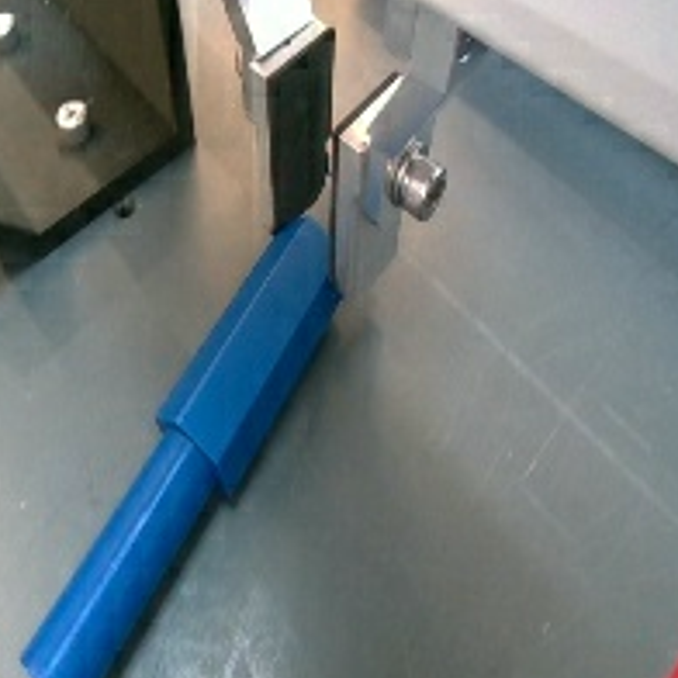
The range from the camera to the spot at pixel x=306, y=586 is 12 centimeters.
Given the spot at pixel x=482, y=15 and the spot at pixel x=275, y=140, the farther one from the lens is the spot at pixel x=275, y=140.
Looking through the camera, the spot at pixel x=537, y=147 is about 19 centimeters away.
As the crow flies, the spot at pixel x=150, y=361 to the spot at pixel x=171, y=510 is 4 centimeters.
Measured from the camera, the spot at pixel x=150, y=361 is 15 centimeters away.
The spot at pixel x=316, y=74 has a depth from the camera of 14 centimeters.
